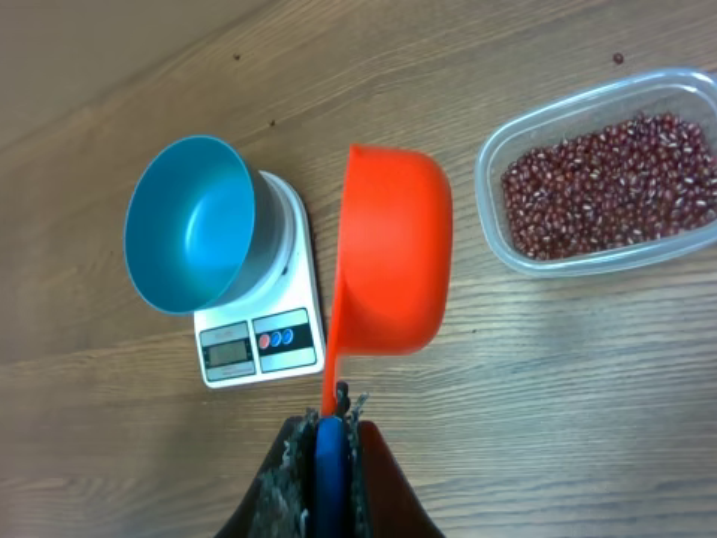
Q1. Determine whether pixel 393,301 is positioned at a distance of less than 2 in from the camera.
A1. No.

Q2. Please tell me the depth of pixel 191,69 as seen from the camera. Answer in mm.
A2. 621 mm.

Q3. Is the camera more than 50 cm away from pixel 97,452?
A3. Yes.

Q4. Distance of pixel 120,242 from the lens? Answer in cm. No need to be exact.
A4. 64 cm.

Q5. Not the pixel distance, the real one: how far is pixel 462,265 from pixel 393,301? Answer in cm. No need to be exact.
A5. 33 cm.

